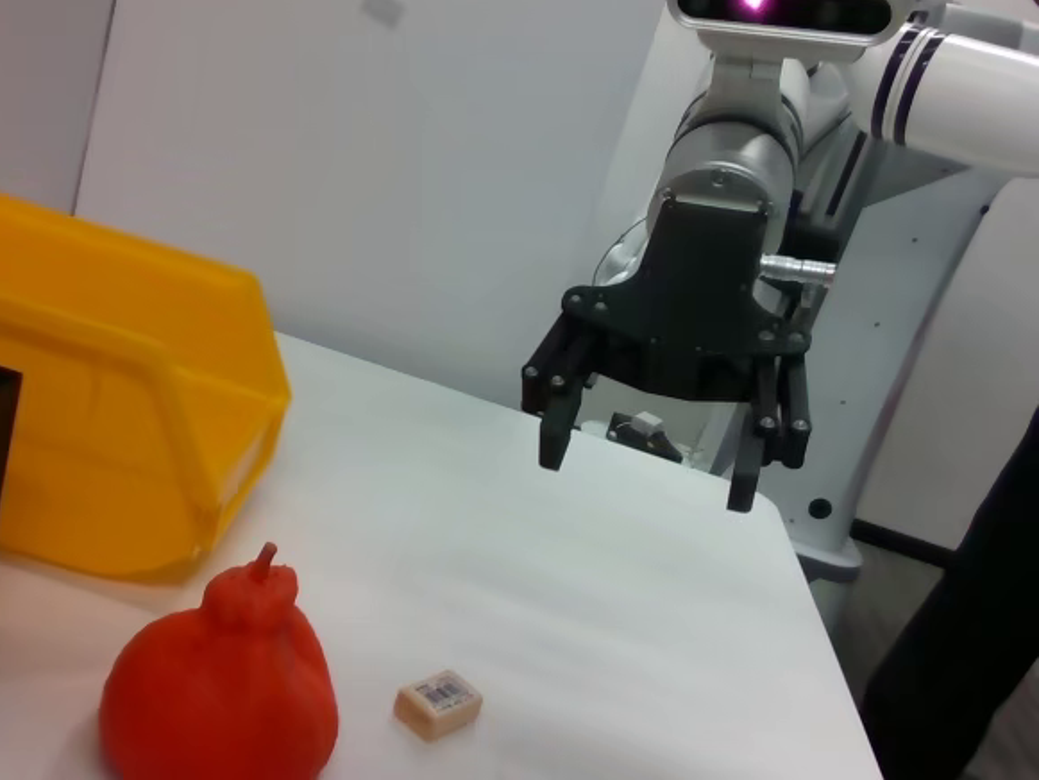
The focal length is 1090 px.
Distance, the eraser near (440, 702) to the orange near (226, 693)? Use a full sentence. A straight line from the eraser near (440, 702) to the orange near (226, 693) would be 121 millimeters long.
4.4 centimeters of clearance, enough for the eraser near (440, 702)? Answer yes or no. yes
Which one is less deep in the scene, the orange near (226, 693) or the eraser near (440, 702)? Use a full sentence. Out of the orange near (226, 693) and the eraser near (440, 702), closest to the camera is the orange.
